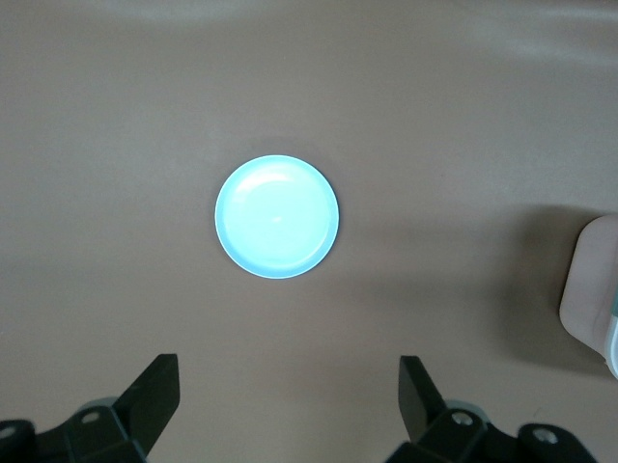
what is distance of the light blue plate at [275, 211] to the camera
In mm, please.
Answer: Its depth is about 575 millimeters.
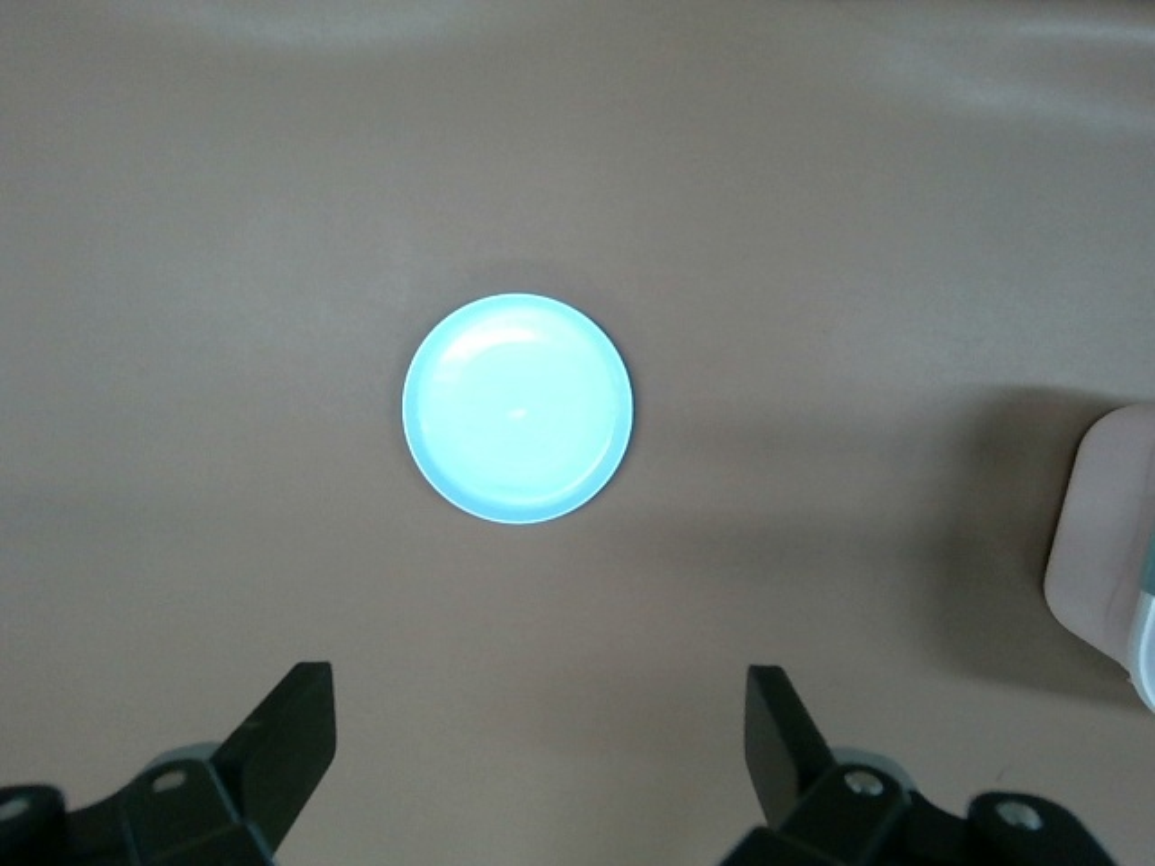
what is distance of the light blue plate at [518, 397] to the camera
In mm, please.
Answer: Its depth is about 578 millimeters.
